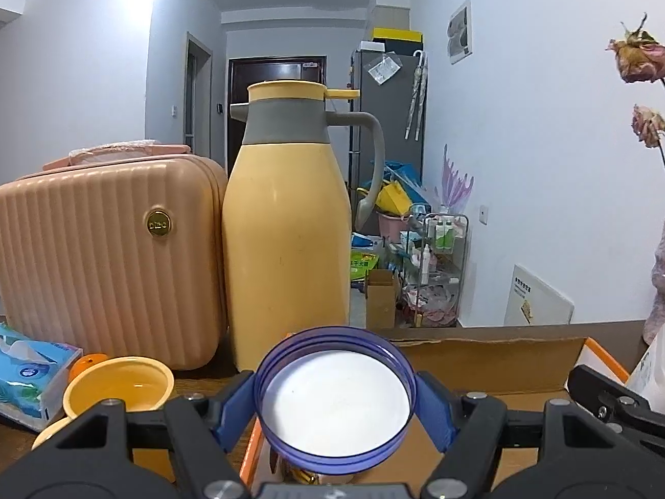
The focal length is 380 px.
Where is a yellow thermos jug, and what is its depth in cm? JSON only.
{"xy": [285, 208], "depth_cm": 35.1}
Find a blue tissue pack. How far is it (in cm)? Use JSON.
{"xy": [21, 381], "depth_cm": 26.3}
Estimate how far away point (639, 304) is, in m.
0.747
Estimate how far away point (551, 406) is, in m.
0.089
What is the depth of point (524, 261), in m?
1.375
